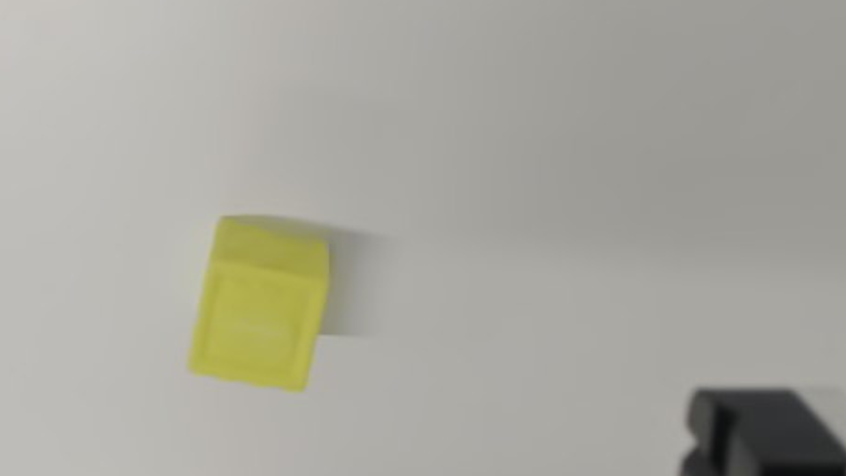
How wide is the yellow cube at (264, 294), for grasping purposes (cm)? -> My estimate is 5.3 centimeters.
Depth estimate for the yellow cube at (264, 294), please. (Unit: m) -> That's 0.409 meters.
